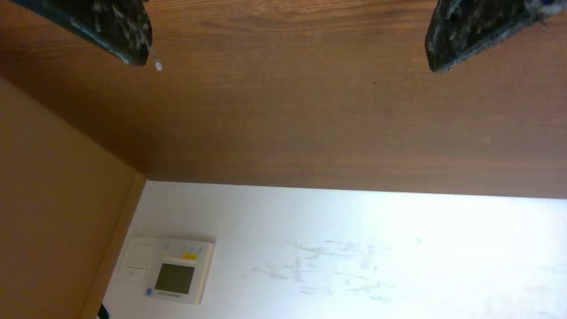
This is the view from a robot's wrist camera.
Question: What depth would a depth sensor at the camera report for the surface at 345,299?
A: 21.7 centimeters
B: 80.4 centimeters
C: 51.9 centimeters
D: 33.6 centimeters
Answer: C

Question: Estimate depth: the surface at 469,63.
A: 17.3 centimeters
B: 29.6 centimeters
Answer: B

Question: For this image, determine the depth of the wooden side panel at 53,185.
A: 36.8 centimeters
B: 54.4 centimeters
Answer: B

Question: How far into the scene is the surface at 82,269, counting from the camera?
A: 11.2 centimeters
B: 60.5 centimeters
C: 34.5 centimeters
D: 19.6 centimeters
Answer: B

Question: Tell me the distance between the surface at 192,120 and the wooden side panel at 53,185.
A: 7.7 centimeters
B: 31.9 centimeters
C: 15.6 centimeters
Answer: B

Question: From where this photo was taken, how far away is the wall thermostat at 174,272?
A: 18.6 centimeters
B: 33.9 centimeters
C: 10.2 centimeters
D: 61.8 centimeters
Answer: D

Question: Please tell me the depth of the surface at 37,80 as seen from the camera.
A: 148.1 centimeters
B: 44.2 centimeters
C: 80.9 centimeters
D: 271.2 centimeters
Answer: B

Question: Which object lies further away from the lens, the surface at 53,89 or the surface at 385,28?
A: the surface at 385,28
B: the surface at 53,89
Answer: B

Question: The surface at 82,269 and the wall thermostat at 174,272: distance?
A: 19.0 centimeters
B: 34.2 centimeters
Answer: A

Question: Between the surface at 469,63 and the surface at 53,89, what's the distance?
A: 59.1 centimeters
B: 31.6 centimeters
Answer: A

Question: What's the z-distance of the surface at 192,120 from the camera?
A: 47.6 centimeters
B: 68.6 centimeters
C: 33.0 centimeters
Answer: A

